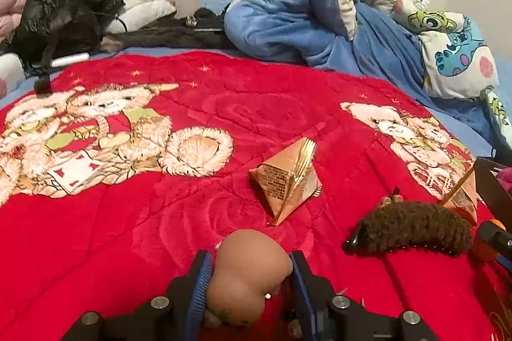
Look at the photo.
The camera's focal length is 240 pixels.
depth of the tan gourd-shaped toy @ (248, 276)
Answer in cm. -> I'd estimate 9.3 cm.
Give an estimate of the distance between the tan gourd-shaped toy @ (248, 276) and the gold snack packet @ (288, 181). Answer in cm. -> About 7.2 cm.
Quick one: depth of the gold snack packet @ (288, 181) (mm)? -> Roughly 148 mm from the viewpoint.
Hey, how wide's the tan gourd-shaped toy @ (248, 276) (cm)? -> I'd estimate 2.9 cm.
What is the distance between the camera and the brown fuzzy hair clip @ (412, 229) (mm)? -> Depth: 130 mm.
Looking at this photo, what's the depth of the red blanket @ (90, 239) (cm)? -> About 11.8 cm from the camera.
